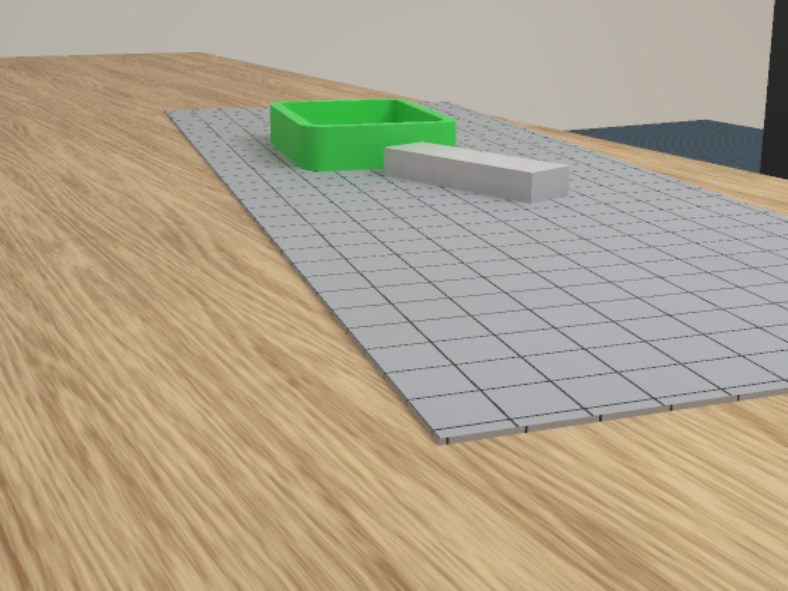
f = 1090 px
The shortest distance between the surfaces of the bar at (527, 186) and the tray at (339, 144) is 0.006 m.
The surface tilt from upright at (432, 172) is 0°.
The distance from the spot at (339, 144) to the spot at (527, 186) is 0.135 m.
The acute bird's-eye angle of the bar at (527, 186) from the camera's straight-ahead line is 43°.
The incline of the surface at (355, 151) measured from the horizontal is 90°.
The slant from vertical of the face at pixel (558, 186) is 0°.
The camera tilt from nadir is 73°.
